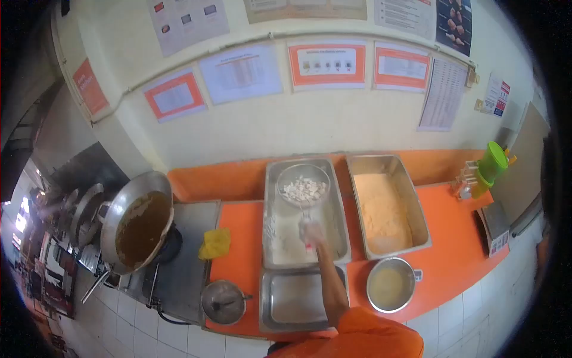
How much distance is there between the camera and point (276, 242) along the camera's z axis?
0.784 meters

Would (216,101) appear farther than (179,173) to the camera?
No

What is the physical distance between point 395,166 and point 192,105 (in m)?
1.062

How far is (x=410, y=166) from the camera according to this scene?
31.62 inches

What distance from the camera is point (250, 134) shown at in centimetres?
84.2

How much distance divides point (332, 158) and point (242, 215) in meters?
0.557

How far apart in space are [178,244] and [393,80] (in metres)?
1.261

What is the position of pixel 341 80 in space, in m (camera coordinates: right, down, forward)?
(0.261, -0.377, 0.604)

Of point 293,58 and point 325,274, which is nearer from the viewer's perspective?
point 325,274

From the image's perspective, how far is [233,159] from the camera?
3.177ft

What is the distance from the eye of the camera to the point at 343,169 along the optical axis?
91.1cm

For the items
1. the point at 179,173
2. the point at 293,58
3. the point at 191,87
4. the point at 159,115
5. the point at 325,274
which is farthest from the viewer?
the point at 179,173

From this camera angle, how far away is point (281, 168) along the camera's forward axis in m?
0.876

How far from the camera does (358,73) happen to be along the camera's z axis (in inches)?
22.26

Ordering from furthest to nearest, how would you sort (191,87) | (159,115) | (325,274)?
(159,115) > (191,87) > (325,274)

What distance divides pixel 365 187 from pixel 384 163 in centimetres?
18.3

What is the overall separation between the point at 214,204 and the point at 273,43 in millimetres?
836

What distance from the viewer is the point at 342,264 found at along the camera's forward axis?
587 millimetres

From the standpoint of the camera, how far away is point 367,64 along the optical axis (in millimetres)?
533

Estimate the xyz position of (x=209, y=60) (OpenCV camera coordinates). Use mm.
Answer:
(-242, -437, 545)

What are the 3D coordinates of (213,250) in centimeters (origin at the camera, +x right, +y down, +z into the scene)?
(-28.6, 34.2, 78.8)

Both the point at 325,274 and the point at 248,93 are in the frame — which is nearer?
the point at 325,274

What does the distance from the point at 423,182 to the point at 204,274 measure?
1.254m
